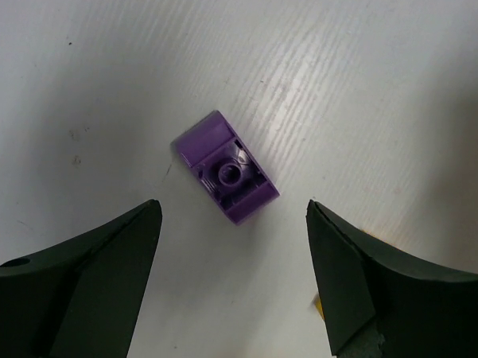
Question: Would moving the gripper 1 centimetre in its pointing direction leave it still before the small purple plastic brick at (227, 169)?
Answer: yes

